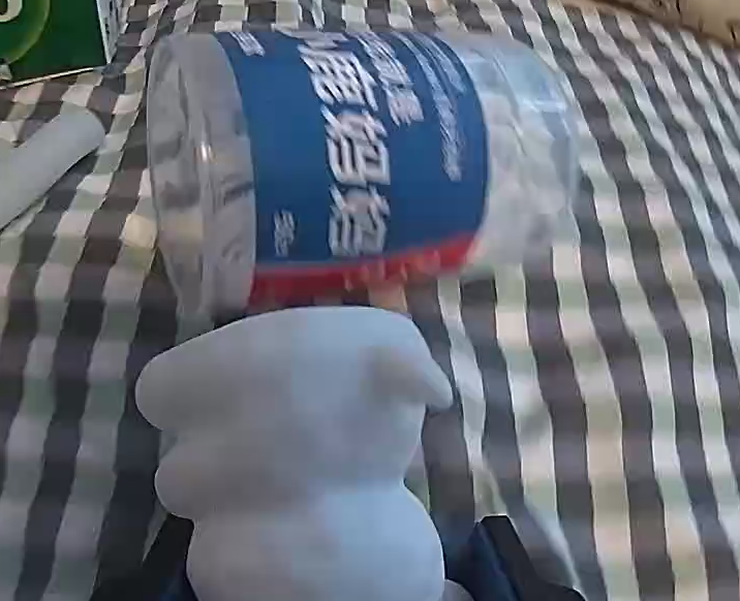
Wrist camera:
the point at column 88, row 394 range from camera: 13 cm
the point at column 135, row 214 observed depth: 16 cm
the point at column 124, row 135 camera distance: 18 cm
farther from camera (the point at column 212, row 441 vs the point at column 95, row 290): the point at column 95, row 290
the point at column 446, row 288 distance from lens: 16 cm
